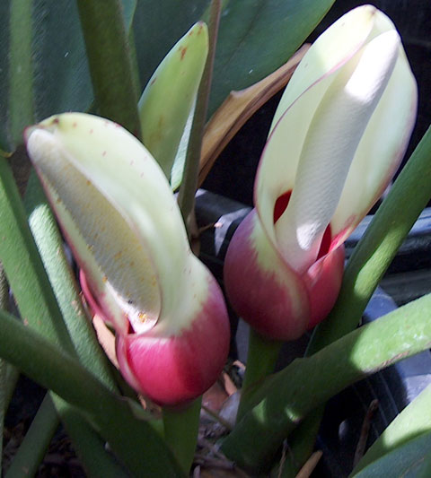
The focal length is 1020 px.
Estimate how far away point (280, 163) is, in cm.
49.2
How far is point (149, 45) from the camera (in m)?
0.598
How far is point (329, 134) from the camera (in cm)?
46.2
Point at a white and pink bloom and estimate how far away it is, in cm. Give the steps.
Pixel: (321, 172)
Edge pixels: (262, 334), (381, 13)
Apparent size = √((381 − 262)² + (334 − 13)²) = 342 px
Physical size ≈ 16.5 cm
Depth = focal length × physical size / apparent size = 1020 × 16.5 / 342 = 49.2 cm
